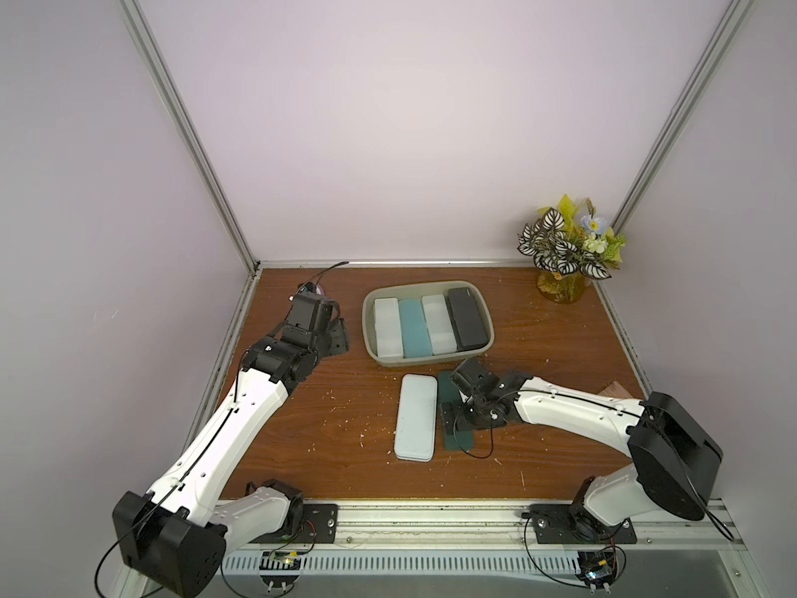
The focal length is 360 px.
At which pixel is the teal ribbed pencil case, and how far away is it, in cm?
(415, 335), 103.5 cm
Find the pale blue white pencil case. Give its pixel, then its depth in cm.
(417, 398), 90.3 cm
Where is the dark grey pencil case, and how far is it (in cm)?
(469, 329), 101.0 cm
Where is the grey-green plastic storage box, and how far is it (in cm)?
(438, 320), 105.6 cm
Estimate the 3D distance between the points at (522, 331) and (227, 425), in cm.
83.6
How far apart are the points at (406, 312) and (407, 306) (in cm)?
2.0
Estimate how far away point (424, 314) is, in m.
1.08
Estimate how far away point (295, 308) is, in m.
0.57
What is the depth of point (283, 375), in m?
0.50
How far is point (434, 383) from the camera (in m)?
0.93
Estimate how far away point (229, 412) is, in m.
0.46
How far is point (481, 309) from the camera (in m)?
1.05
